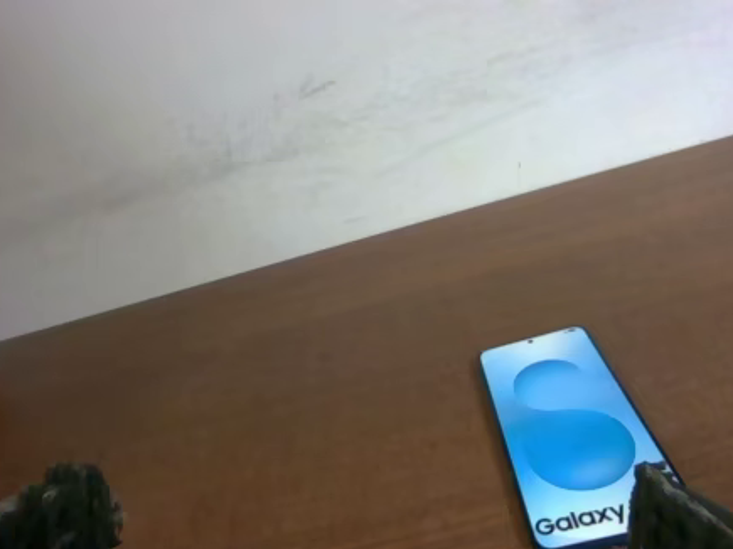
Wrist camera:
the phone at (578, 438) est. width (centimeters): 7.5
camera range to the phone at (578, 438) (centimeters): 29.8
